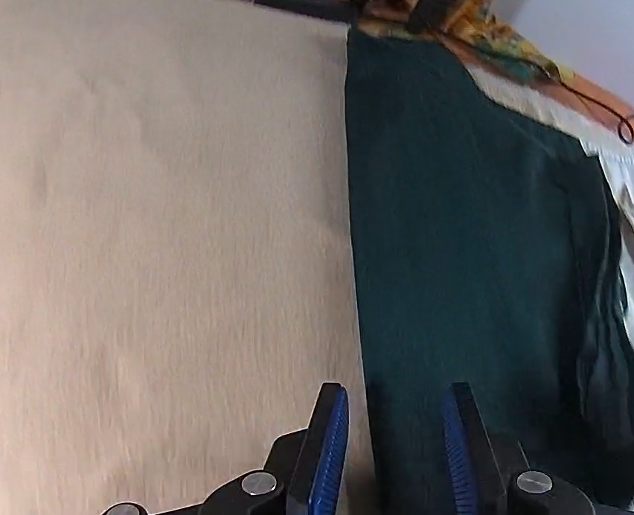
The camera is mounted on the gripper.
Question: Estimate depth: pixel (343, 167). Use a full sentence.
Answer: Pixel (343, 167) sits 19.3 cm from the camera.

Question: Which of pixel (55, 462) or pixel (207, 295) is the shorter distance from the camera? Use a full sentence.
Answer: Between pixel (55, 462) and pixel (207, 295), the one closer to the camera is pixel (55, 462).

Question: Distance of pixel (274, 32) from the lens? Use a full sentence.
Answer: Measured from the camera, pixel (274, 32) is 23.3 cm away.

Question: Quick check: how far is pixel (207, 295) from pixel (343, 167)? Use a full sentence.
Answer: Measured in 3D, the distance from pixel (207, 295) to pixel (343, 167) is 8.2 cm.

